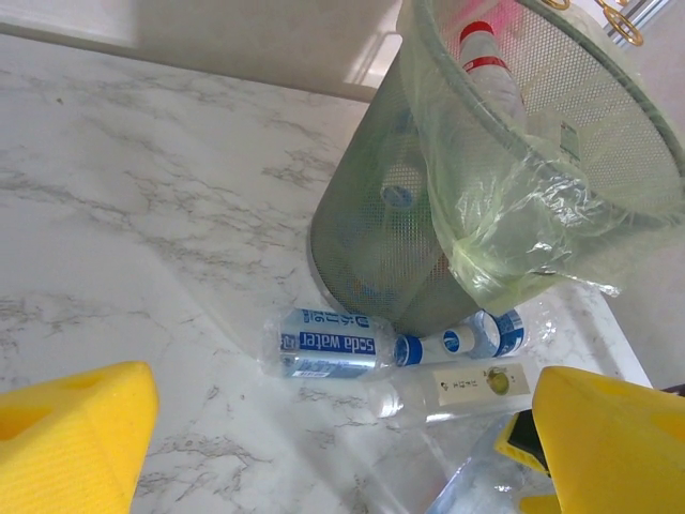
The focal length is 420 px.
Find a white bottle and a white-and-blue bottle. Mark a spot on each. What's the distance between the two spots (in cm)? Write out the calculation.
White bottle: pixel (420, 395), depth ~ 39.3 cm
White-and-blue bottle: pixel (486, 336), depth ~ 46.6 cm
Gap in the image plane ~ 9.7 cm
Depth gap = 46.6 - 39.3 = 7.3 cm
Straight-line distance = sqrt(gap in the image plane**2 + depth gap**2) = sqrt(9.7**2 + 7.3**2) = 12.1 cm
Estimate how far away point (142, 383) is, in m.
0.09
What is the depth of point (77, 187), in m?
0.41
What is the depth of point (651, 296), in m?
0.69
